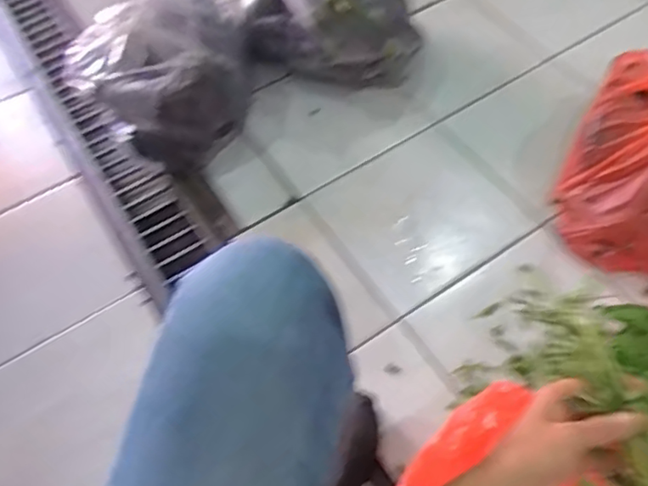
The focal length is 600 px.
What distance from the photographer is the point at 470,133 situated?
1.117 metres

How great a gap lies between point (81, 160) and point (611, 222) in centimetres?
95.8

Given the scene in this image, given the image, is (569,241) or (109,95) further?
(109,95)

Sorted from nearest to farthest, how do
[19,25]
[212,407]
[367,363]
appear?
[212,407] → [367,363] → [19,25]

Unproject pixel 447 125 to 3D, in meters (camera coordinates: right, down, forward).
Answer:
(0.238, -0.225, 1.133)

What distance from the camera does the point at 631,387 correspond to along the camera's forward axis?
1.308ft

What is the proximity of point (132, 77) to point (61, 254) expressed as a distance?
32.2 centimetres

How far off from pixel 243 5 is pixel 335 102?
0.275 metres

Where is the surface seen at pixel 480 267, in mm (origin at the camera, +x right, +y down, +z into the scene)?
(255, 40, 947)

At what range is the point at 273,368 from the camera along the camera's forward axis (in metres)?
0.401

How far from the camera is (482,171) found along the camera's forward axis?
3.472ft

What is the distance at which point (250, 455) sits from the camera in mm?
399

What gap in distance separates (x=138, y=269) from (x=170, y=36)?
1.468 feet

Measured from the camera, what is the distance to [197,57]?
1.066 meters

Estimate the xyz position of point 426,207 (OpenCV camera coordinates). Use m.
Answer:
(0.184, -0.063, 1.048)

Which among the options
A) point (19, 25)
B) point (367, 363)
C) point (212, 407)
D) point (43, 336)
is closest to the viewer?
point (212, 407)

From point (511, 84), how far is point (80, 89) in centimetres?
84.0

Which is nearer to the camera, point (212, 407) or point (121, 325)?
point (212, 407)

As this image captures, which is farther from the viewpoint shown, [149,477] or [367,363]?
[367,363]

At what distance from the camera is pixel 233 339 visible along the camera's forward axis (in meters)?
0.396

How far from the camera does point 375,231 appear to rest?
40.85 inches

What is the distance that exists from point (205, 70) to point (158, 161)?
0.670ft

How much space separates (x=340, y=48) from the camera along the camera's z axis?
111.1cm
